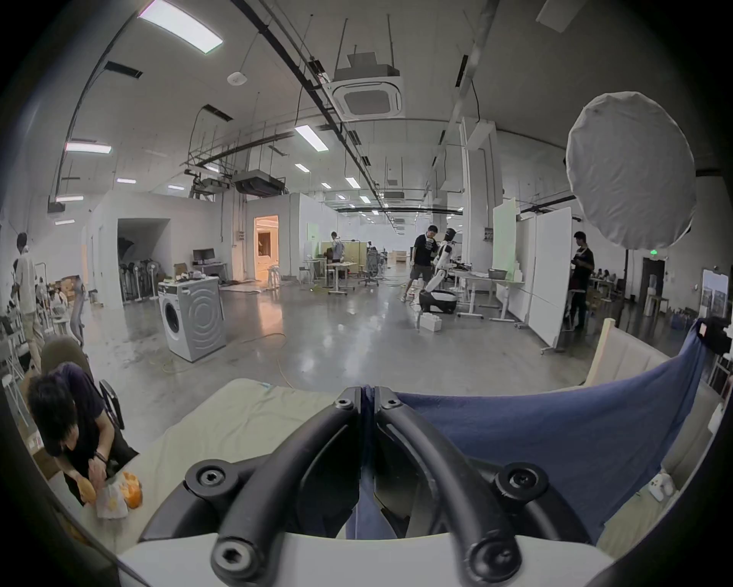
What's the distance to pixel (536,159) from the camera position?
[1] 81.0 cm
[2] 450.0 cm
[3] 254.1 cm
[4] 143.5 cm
2
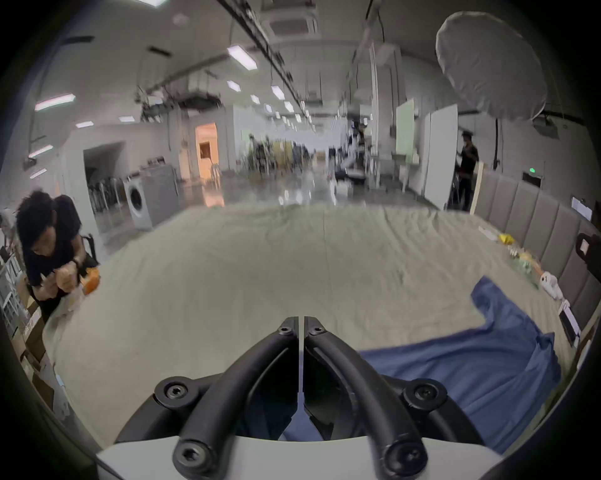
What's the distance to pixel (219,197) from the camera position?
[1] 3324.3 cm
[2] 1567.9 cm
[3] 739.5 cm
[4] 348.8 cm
4
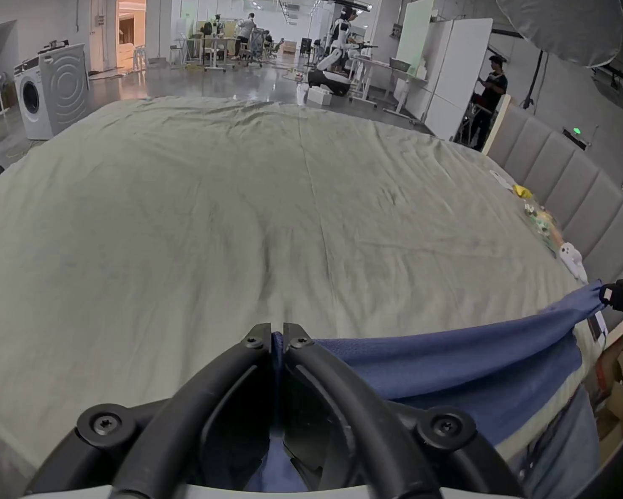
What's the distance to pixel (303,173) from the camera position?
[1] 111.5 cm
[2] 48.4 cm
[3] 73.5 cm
2
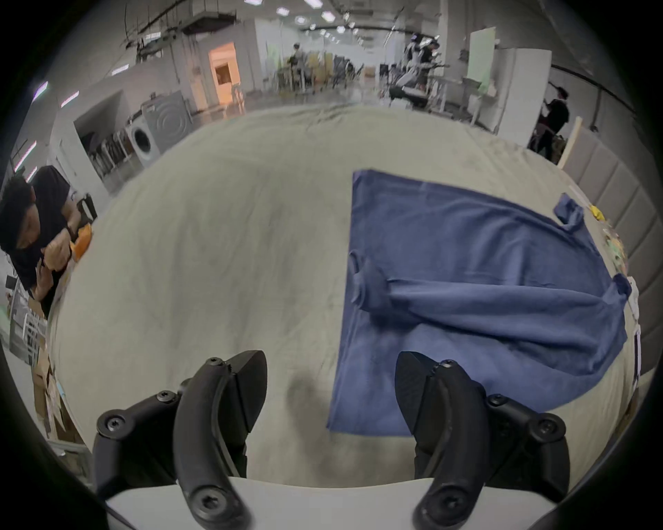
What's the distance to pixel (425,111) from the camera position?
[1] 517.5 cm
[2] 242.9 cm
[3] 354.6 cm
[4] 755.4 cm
2
